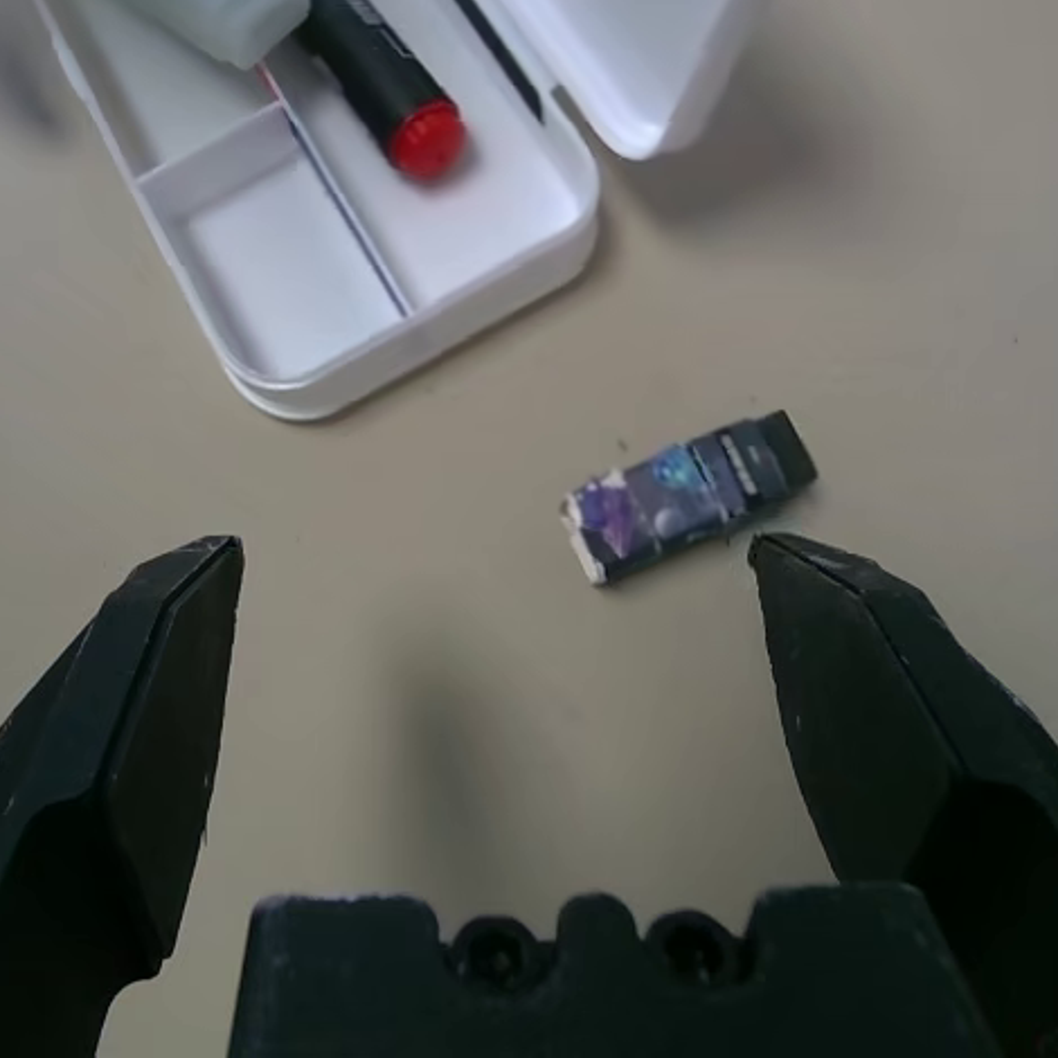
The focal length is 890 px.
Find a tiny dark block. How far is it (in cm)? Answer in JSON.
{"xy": [687, 496], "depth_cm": 15.9}
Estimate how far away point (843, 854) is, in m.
0.093
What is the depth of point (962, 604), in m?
0.158
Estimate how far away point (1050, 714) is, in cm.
15.1
